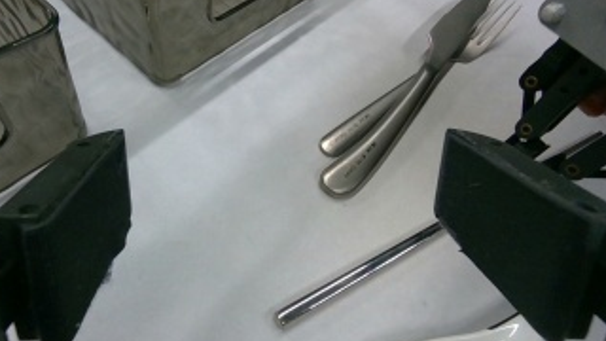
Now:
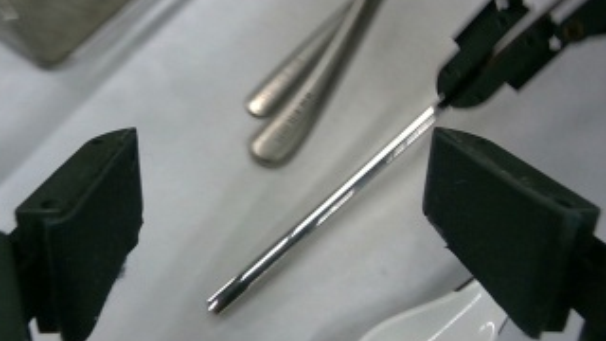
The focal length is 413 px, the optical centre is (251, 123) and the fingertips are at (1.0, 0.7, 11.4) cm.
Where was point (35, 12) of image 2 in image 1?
[168, 39]
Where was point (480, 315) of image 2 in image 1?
out of view
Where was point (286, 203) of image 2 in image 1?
[347, 231]
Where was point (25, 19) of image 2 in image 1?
[159, 44]
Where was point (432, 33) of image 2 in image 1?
[480, 112]
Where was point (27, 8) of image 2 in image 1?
[164, 35]
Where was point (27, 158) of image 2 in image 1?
[136, 153]
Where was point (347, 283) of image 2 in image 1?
[393, 309]
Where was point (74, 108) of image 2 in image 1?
[178, 120]
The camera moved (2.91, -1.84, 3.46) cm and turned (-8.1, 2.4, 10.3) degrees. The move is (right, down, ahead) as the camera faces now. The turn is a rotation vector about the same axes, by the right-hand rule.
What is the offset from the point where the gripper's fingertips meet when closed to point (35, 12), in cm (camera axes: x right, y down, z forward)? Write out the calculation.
Same point in image 1: (168, 39)
Lens distortion: small
With the camera's turn undone = (168, 39) rotated by (8.1, -2.4, -10.3) degrees = (127, -6)
Disparity in x = 127 − 35 = 92 px
Pixels from centre = 127 − 251 = -124 px
Depth = (focal length × move right − pixels from centre × move ahead) ÷ disparity = (413 × 2.91 − (-124) × 3.46) ÷ 92 = (1201.83 − (-429.04)) ÷ 92 = 1630.87 ÷ 92 = 17.7 cm
Right of the camera = (x − centre x) × depth ÷ focal length = (35 − 251) × 17.7 ÷ 413 = -9.3 cm
Down from the camera = (y − centre y) × depth ÷ focal length = (12 − 123) × 17.7 ÷ 413 = -4.8 cm
Offset = (right, down, depth) − fingertips = (-9.3, -4.8, 17.7) − (1.0, 0.7, 11.4) = (-10.3, -5.5, 6.3) cm
Would the fingertips close on that exact spot? no
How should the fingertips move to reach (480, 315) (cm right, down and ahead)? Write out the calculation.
Same point in image 1: out of view, so can't triangulate
Depth ≈ 14.5 cm
Right of the camera = (x − centre x) × depth ÷ focal length = (480 − 251) × 14.5 ÷ 413 = 8.0 cm
Down from the camera = (y − centre y) × depth ÷ focal length = (315 − 123) × 14.5 ÷ 413 = 6.7 cm
Offset = (right, down, depth) − fingertips = (8.0, 6.7, 14.5) − (1.0, 0.7, 11.4) = (7.0, 6.0, 3.1) cm
Would the fingertips close on that exact spot? no
